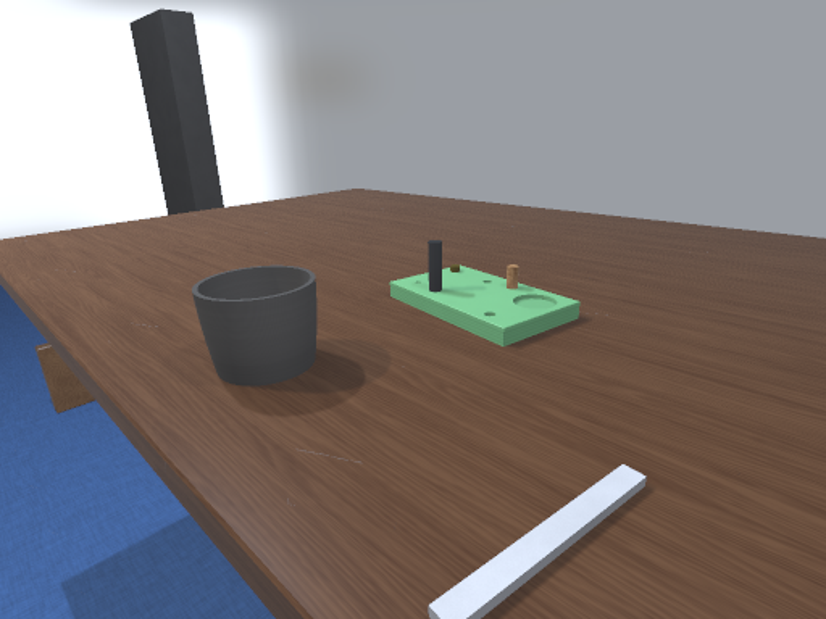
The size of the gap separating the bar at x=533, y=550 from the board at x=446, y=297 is 18.1 cm.
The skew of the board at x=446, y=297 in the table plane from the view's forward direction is 35 deg.
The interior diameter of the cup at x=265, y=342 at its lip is 8.9 cm.
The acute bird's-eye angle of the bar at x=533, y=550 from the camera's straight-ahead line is 53 deg.
